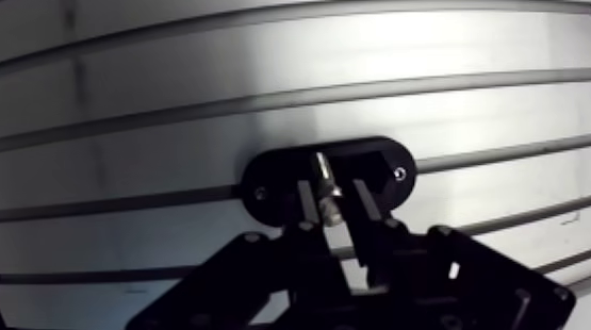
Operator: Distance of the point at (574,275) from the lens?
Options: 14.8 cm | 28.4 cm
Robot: 28.4 cm
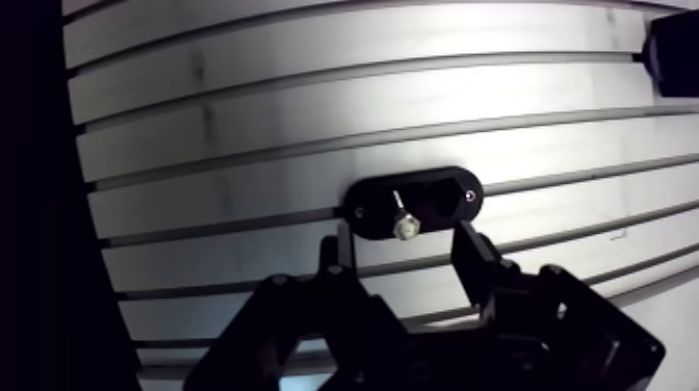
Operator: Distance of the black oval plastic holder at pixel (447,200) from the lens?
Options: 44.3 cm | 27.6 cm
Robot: 27.6 cm
